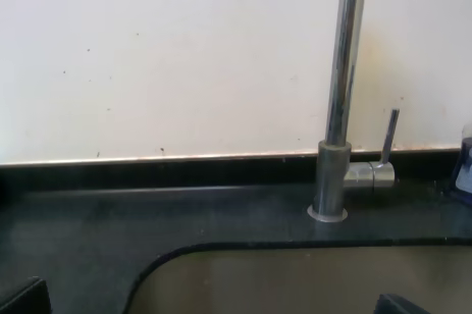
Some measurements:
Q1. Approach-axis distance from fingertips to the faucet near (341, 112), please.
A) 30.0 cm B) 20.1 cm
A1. A)

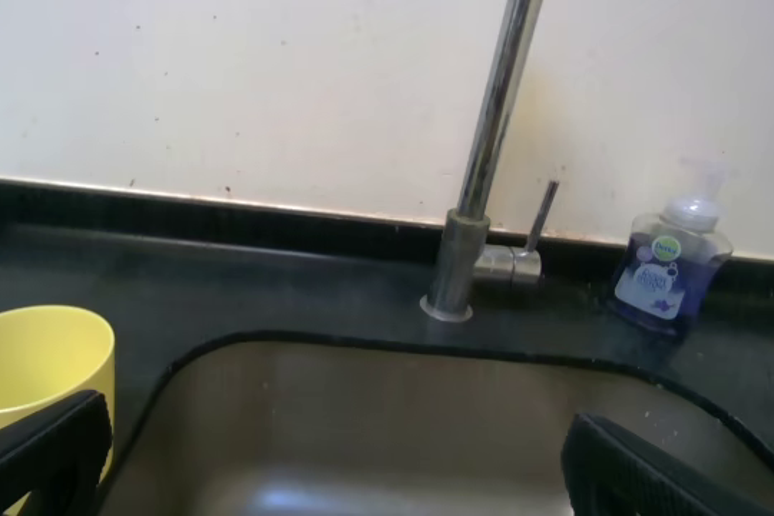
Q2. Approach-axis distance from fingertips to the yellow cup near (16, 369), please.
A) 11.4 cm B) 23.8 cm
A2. A)

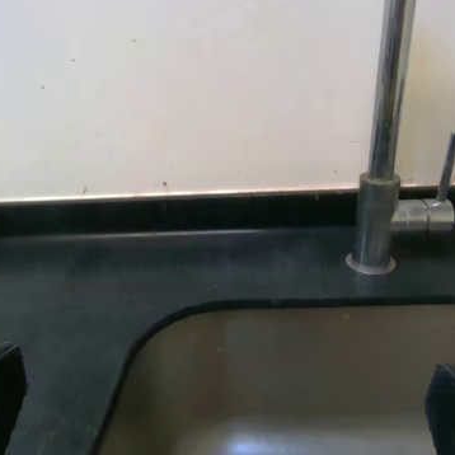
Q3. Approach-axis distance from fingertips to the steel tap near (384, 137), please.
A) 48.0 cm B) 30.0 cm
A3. B)

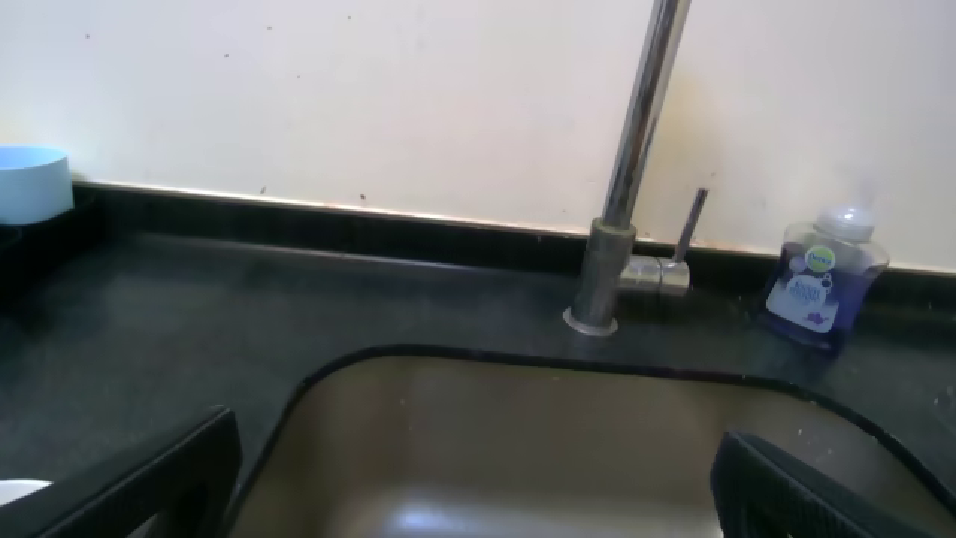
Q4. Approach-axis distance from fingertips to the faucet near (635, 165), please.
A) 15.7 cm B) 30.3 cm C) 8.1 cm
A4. B)

